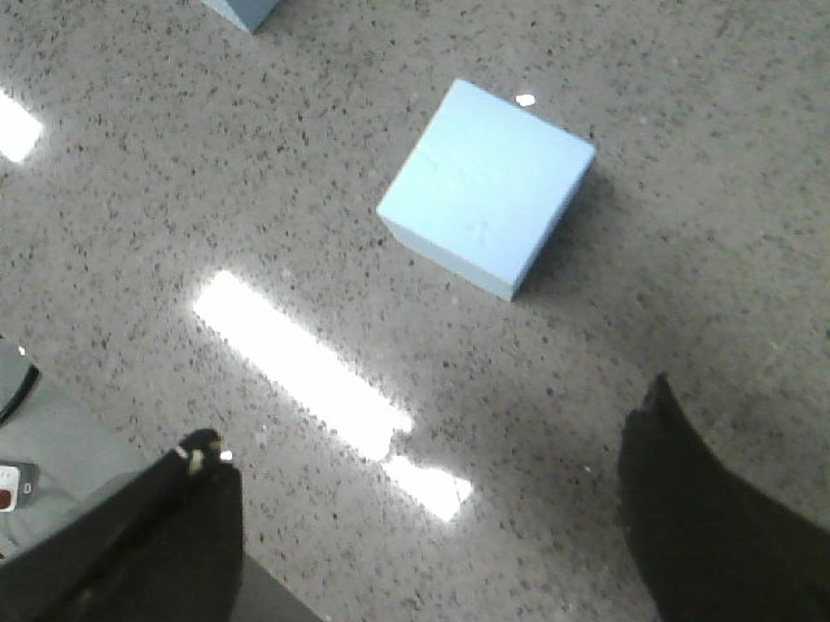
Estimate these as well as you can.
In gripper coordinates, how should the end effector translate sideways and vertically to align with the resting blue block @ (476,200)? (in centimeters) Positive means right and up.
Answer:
[2.0, 2.2]
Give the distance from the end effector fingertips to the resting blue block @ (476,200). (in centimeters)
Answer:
13.5
